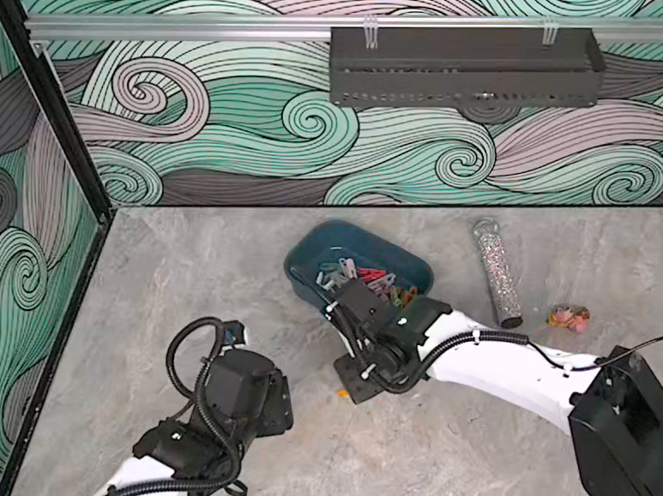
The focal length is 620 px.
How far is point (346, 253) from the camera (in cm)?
113.4
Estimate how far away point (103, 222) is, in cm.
126.0
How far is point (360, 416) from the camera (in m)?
0.950
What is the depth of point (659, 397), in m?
0.546
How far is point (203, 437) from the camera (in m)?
0.623
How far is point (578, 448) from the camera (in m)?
0.527
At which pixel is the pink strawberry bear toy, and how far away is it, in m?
(576, 318), 1.023 m
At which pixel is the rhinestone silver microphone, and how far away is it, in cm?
(486, 230), 114.4 cm
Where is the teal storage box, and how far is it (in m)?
(314, 245), 1.104 m
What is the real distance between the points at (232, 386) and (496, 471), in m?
0.452
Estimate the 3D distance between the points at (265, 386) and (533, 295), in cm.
56.4
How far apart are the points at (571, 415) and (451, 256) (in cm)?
66.1
